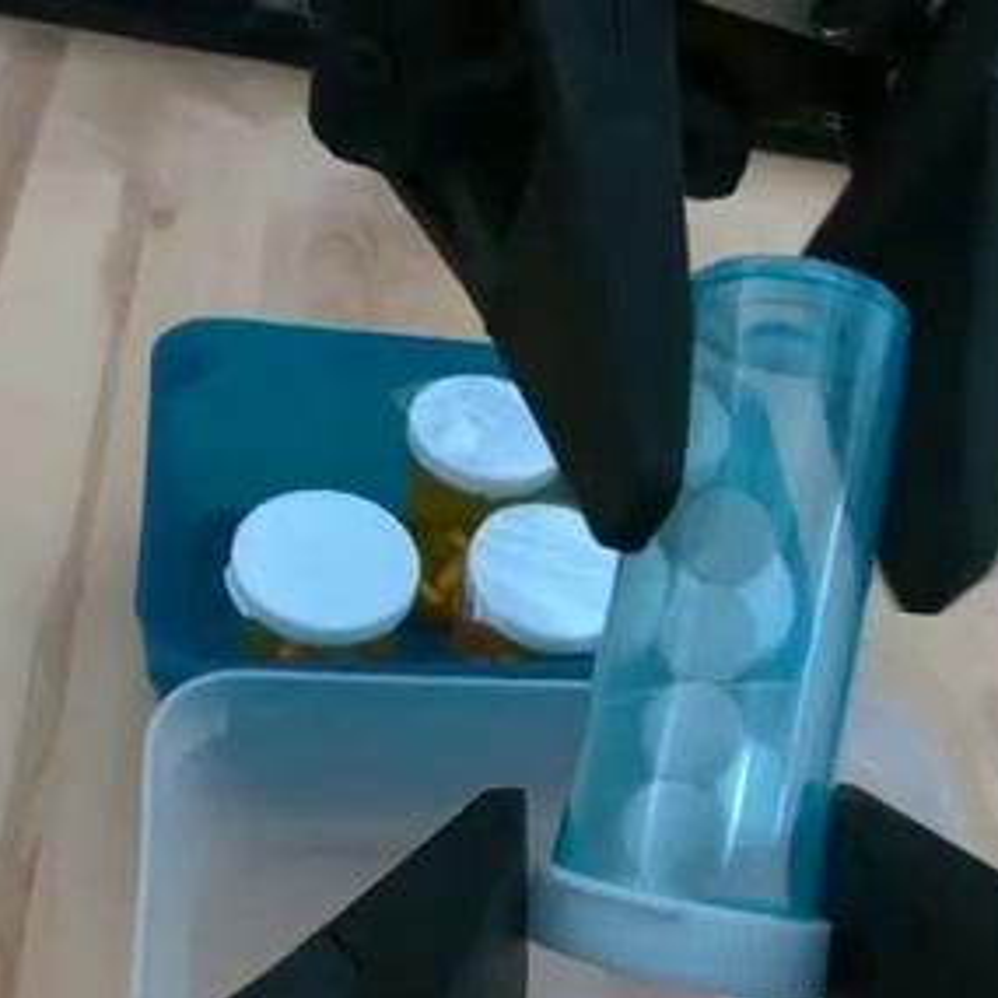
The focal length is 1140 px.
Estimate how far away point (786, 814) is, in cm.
9.2
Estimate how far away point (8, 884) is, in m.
0.27
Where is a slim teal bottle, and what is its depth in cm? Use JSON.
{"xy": [674, 894], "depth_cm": 8.9}
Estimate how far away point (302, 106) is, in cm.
54.0
